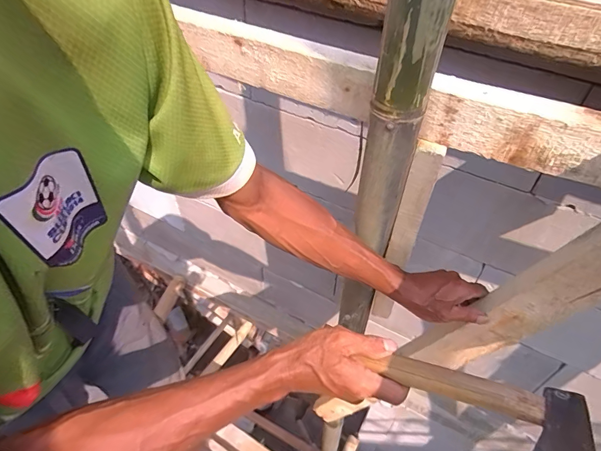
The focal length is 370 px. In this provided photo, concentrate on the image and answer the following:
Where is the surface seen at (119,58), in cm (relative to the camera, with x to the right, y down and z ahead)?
(-10.4, -9.7, 22.6)

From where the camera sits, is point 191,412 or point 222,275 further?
point 222,275

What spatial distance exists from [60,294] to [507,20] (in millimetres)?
517

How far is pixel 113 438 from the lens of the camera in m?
0.325

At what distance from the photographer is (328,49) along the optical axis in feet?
1.492

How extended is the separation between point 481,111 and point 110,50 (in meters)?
0.337

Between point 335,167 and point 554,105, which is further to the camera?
point 335,167

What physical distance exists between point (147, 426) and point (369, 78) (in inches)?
16.15

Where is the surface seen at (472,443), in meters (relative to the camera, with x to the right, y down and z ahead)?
(0.619, 0.784, 1.284)

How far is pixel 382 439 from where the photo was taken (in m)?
1.676

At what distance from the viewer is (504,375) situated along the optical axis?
960 mm

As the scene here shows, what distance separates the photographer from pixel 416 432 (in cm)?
147.9

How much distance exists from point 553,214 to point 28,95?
2.368 ft

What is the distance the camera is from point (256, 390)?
361 millimetres

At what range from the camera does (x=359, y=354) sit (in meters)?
0.372

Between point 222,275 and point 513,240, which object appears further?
point 222,275

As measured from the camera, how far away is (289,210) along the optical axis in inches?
17.16

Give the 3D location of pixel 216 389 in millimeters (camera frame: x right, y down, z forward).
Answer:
(-78, 155, 358)

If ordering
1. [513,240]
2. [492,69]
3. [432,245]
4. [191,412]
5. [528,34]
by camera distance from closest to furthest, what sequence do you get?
[191,412] → [528,34] → [492,69] → [513,240] → [432,245]

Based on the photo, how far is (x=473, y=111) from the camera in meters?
0.380

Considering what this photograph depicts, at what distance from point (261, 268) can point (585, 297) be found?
3.212ft

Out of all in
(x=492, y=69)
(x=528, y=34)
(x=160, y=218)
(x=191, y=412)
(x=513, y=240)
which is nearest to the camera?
(x=191, y=412)

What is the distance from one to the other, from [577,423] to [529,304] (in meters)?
0.189
